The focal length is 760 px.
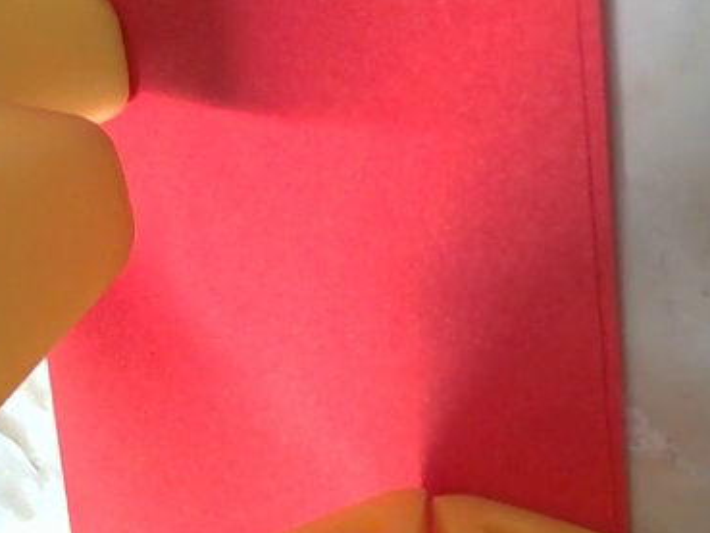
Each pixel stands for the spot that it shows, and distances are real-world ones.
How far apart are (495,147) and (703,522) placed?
3.9cm

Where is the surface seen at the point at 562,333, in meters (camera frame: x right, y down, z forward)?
(0.019, 0.006, 0.069)

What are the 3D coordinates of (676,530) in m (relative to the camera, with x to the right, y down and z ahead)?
(0.030, 0.025, 0.069)

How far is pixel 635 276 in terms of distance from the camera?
0.062 m

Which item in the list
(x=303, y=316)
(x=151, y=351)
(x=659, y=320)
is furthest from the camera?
(x=151, y=351)

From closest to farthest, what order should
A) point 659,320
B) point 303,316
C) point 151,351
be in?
point 659,320
point 303,316
point 151,351

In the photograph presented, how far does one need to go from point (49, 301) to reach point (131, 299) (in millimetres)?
46

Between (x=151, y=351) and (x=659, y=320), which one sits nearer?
(x=659, y=320)

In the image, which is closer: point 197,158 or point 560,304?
point 560,304

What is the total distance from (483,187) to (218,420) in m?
0.063

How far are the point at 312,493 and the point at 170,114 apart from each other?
0.054 meters

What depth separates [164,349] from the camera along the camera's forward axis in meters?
0.118

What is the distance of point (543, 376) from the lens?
2.84 inches

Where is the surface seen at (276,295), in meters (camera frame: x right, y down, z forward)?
(-0.009, 0.003, 0.095)

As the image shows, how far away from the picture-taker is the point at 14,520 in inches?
8.39

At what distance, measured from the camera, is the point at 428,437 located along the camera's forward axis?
8.6 cm

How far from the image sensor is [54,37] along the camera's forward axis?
0.086 meters

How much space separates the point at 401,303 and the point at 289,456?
0.036m

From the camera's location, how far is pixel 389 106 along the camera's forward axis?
0.072 m

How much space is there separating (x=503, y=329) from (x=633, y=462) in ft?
0.057

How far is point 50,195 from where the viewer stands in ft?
0.232

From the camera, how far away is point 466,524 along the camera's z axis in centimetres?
7.9

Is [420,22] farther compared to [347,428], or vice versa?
[347,428]
